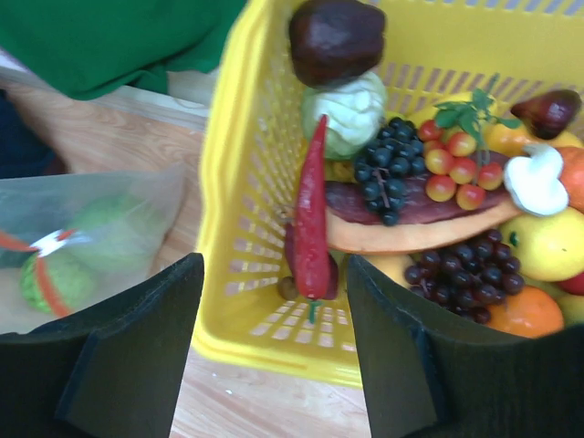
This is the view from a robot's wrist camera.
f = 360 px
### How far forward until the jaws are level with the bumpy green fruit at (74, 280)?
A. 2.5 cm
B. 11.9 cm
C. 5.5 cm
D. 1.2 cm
B.

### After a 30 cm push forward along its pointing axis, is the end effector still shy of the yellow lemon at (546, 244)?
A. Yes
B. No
B.

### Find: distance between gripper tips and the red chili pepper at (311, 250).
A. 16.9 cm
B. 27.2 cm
A.

